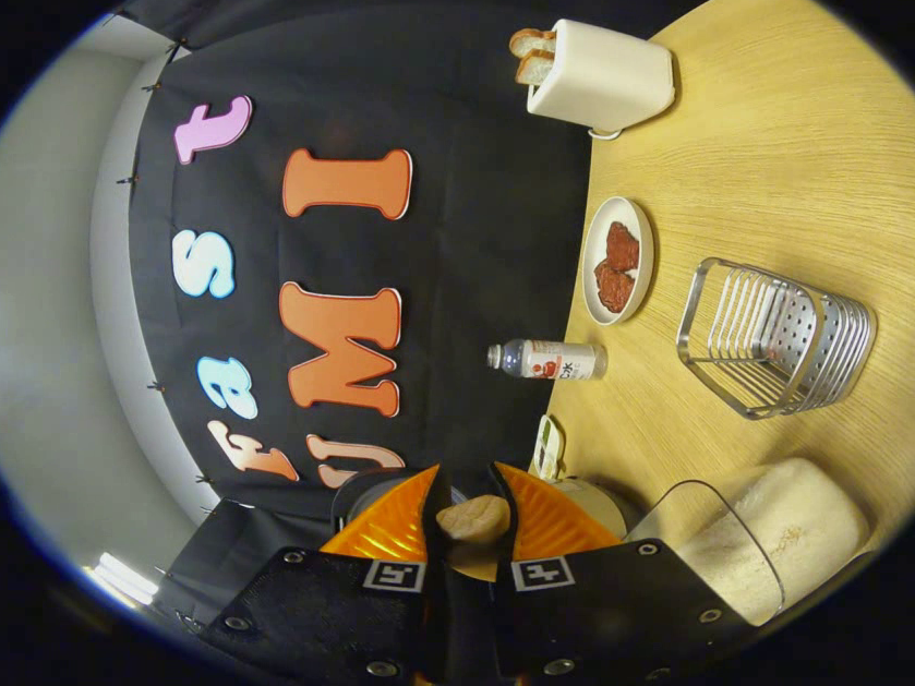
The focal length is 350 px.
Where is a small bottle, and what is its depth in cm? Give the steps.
Pixel: (549, 360)
Endpoints: (487, 356), (606, 364)
Apparent span = √((606 - 487)² + (364 - 356)²) = 119 px
Real span ≈ 19.4 cm
Distance from the camera = focal length × real span / apparent span = 350 × 19.4 / 119 = 57.1 cm
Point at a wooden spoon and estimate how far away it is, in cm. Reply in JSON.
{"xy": [471, 521], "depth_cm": 9.3}
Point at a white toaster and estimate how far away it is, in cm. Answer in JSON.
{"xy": [602, 80], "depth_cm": 28.3}
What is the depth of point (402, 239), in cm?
70.8
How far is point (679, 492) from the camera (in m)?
0.289
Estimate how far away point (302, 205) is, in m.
0.678
